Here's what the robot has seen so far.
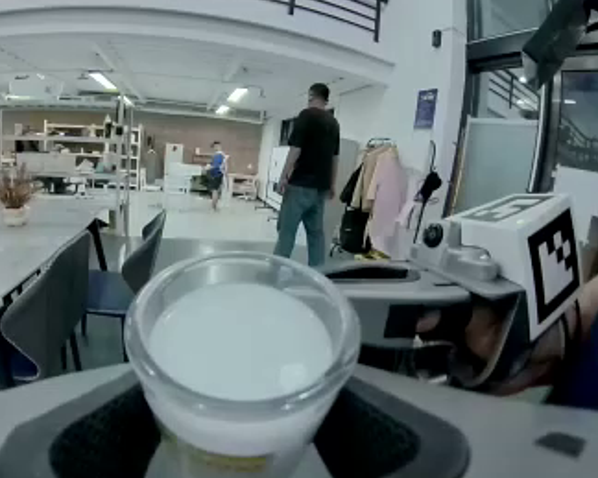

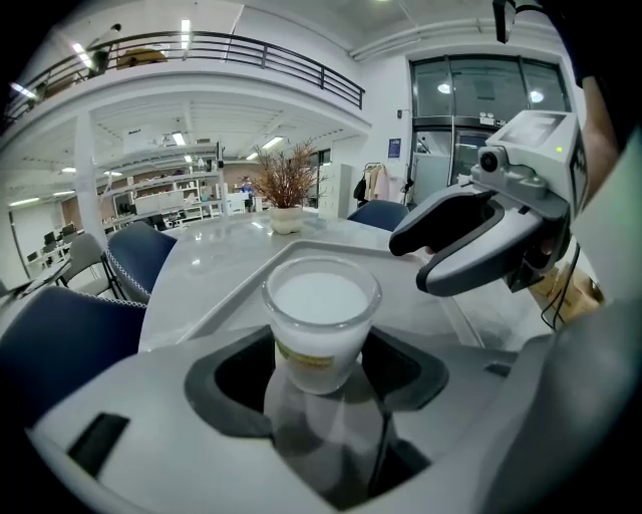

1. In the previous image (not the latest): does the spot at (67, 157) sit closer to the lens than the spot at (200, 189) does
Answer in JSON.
{"estimate": true}
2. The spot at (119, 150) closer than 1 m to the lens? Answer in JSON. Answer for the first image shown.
{"estimate": false}
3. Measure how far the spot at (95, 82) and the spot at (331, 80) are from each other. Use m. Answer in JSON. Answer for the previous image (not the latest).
{"estimate_m": 4.31}
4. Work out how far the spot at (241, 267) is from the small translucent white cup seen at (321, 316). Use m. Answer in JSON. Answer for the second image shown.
{"estimate_m": 0.26}
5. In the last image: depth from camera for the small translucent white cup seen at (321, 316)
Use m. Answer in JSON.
{"estimate_m": 0.06}
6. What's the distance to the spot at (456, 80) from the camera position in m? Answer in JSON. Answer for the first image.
{"estimate_m": 2.65}
